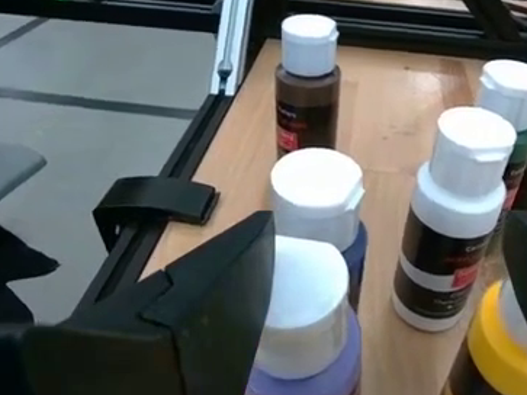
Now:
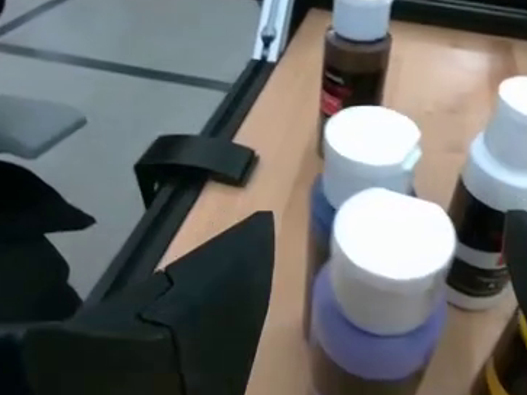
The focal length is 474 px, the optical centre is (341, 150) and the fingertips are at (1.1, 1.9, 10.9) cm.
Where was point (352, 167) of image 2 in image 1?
[298, 210]
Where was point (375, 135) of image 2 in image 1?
[318, 178]
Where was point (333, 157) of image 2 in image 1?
[280, 201]
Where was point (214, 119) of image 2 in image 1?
[173, 159]
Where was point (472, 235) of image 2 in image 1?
[425, 260]
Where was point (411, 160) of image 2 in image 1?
[355, 198]
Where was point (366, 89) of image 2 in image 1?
[320, 121]
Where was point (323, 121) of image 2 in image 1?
[276, 158]
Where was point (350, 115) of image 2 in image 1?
[294, 160]
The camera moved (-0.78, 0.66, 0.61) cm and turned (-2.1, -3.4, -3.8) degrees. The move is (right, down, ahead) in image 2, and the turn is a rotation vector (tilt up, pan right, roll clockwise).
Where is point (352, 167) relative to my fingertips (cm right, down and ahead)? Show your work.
Same point in image 1: (298, 210)
Lens distortion: small
Without the rotation = (298, 210) rotated by (2.1, 3.4, 3.8) degrees = (323, 190)
Shift in x = 323 - 352 = -29 px
Pixels from centre = 323 - 341 = -18 px
Depth = (focal length * move right - pixels from centre * move ahead) / shift = (474 * (-0.78) - (-18) * 0.61) / (-29) = (-369.72 - (-10.98)) / (-29) = -358.74 / (-29) = 12.4 cm
Right of the camera = (x - centre x) * depth / focal length = (352 - 341) * 12.4 / 474 = 0.3 cm
Down from the camera = (y - centre y) * depth / focal length = (167 - 150) * 12.4 / 474 = 0.4 cm
From the fingertips = (right, down, depth) - fingertips = (0.3, 0.4, 12.4) - (1.1, 1.9, 10.9) = (-0.8, -1.5, 1.5) cm
Between the fingers? no
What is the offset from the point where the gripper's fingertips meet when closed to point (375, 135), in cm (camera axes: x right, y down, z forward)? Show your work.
Same point in image 1: (318, 178)
Lens distortion: small
Without the rotation = (318, 178) rotated by (2.1, 3.4, 3.8) degrees = (345, 160)
Shift in x = 345 - 375 = -30 px
Pixels from centre = 345 - 341 = 4 px
Depth = (focal length * move right - pixels from centre * move ahead) / shift = (474 * (-0.78) - 4 * 0.61) / (-30) = (-369.72 - 2.44) / (-30) = -372.16 / (-30) = 12.4 cm
Right of the camera = (x - centre x) * depth / focal length = (375 - 341) * 12.4 / 474 = 0.9 cm
Down from the camera = (y - centre y) * depth / focal length = (135 - 150) * 12.4 / 474 = -0.4 cm
From the fingertips = (right, down, depth) - fingertips = (0.9, -0.4, 12.4) - (1.1, 1.9, 10.9) = (-0.2, -2.3, 1.5) cm
Between the fingers? no
